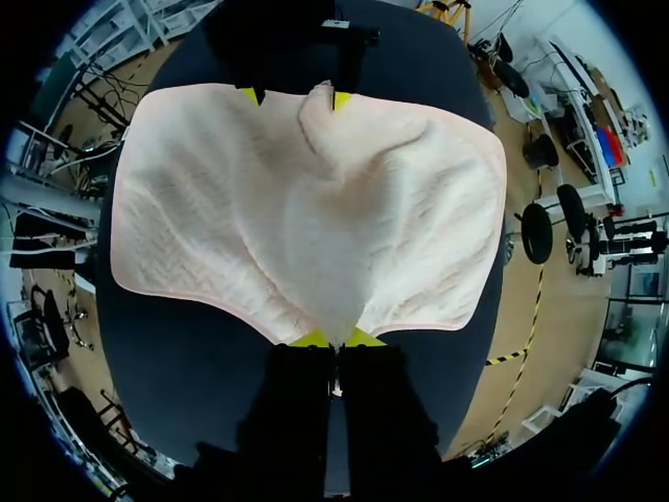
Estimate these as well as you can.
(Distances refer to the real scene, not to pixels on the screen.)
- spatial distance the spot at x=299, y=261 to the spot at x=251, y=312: 8.5 centimetres
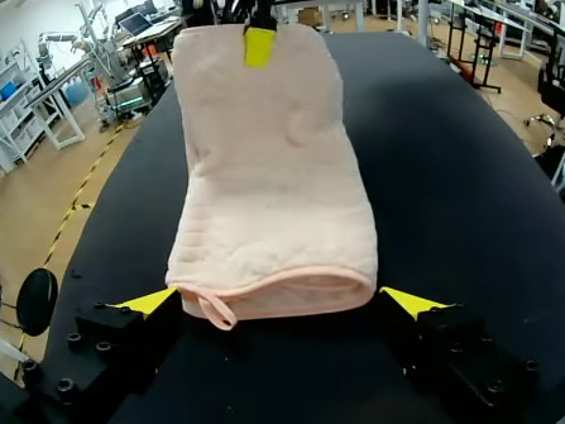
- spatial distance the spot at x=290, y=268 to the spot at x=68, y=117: 283.3 centimetres
